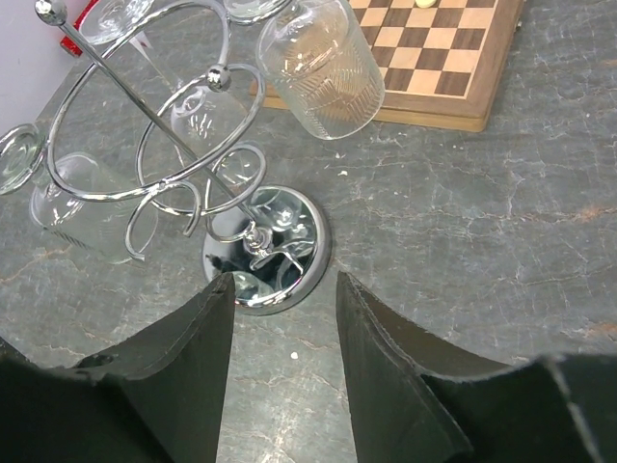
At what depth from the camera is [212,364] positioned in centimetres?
10.1

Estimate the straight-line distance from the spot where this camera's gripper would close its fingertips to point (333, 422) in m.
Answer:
0.26

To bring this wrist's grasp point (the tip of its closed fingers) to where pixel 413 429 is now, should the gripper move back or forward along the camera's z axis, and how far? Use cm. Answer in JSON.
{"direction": "back", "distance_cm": 9.0}

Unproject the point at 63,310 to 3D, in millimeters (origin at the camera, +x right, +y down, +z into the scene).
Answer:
(-315, 101, 515)

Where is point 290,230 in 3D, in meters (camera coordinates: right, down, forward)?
(-0.019, -0.002, 0.440)

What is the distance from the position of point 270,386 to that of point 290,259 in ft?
0.41

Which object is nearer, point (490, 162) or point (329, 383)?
point (329, 383)

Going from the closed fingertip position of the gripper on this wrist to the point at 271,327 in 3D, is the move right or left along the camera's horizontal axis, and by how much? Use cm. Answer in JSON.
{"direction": "left", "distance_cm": 2.9}

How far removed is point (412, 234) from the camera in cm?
41.4

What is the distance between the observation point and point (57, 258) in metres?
0.56

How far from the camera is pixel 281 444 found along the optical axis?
370mm

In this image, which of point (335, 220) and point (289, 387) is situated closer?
point (289, 387)

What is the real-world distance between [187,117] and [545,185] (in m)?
0.34

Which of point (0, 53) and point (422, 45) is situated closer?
point (422, 45)

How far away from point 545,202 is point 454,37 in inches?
8.26

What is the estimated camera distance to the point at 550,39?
0.46m

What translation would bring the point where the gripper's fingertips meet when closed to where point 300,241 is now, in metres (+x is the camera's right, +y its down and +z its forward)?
(0.000, -0.007, 0.282)

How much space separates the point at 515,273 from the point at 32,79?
87.1 cm

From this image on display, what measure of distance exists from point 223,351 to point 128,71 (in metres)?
0.70

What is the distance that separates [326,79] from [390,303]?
0.22 metres

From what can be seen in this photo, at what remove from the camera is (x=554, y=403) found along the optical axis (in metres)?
0.03

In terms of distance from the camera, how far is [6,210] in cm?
63.9

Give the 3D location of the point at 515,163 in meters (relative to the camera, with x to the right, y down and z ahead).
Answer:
(0.199, -0.066, 0.411)

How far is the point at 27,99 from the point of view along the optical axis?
76.1 cm

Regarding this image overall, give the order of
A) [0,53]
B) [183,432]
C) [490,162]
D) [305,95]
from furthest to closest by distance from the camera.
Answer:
[0,53]
[490,162]
[305,95]
[183,432]

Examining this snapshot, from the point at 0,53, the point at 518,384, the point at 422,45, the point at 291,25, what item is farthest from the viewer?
the point at 0,53

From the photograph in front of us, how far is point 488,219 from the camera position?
397 millimetres
